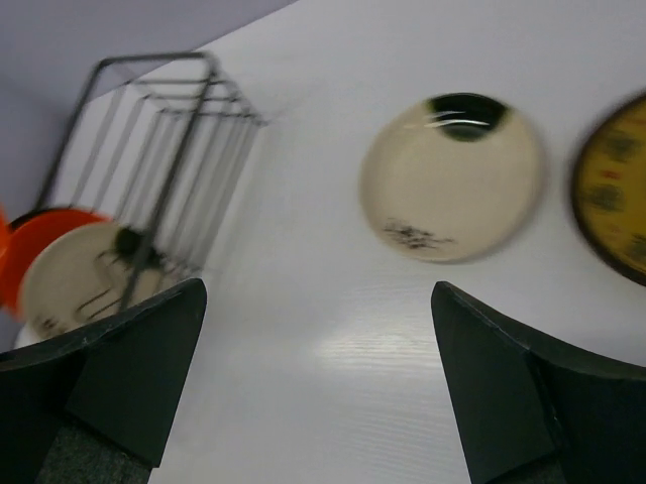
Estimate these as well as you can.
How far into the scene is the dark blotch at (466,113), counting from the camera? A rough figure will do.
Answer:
0.34 metres
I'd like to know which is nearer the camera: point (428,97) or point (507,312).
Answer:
point (507,312)
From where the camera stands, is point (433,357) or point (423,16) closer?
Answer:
point (433,357)
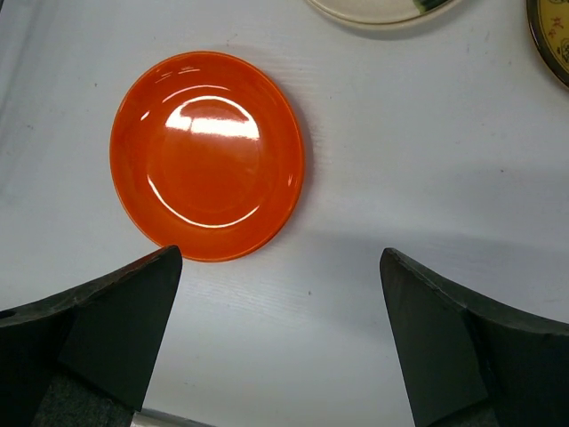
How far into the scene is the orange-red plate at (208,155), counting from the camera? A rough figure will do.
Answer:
0.27 metres
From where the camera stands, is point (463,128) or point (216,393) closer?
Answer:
point (463,128)
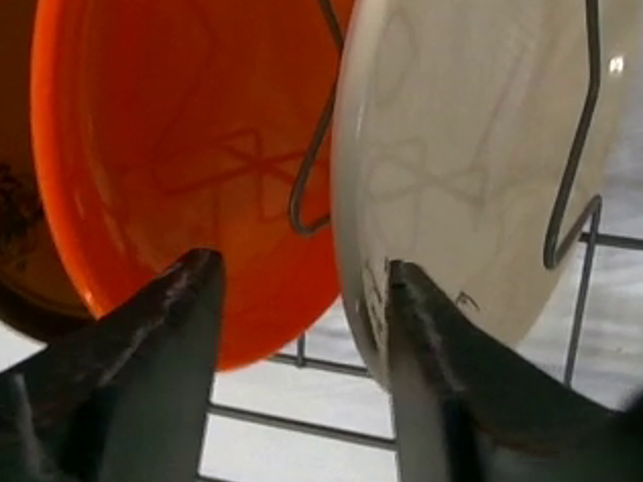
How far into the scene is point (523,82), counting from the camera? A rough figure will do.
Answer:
0.19 metres
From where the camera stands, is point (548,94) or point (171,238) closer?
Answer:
point (171,238)
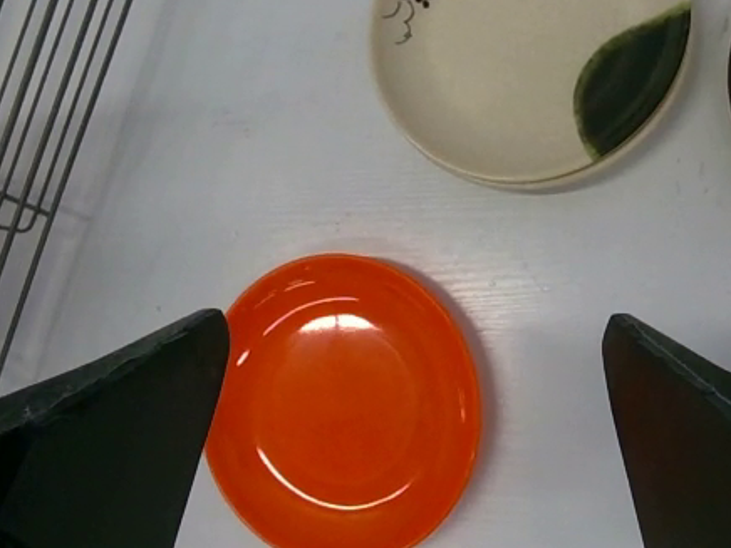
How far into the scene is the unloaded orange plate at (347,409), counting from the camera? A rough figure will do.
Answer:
0.34 metres
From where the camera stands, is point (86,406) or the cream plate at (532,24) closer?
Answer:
point (86,406)
